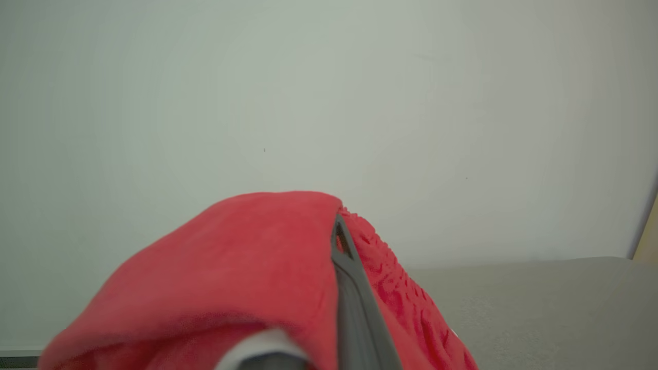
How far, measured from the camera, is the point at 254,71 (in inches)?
21.18

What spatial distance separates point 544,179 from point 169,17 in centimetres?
105.8

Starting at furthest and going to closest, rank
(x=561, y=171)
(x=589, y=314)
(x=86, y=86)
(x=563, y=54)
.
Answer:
(x=561, y=171) > (x=563, y=54) > (x=86, y=86) > (x=589, y=314)

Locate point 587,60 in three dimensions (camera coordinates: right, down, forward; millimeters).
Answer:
(729, -399, 648)

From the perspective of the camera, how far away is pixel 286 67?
0.55 metres

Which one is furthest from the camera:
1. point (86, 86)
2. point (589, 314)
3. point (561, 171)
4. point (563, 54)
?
point (561, 171)

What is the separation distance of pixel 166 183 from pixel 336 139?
406 millimetres

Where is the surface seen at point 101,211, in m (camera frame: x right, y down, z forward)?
(-0.510, 0.017, 0.553)

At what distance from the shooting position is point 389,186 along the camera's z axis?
664 mm

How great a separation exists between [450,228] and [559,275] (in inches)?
10.52

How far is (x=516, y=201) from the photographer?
74.7 centimetres

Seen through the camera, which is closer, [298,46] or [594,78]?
[298,46]

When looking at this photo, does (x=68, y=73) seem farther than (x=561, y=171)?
No

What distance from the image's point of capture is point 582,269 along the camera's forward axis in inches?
23.28

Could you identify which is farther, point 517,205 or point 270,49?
point 517,205

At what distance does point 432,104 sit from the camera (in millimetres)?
620

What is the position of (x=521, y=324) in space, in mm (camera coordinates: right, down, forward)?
(323, 199, 400)

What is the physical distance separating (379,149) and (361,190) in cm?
11.5

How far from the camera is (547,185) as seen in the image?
2.475 feet

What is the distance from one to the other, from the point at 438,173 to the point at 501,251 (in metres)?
0.37

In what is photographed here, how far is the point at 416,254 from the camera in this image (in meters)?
0.74

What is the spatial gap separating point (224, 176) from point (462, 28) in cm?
66.5

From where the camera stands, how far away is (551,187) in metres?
0.76
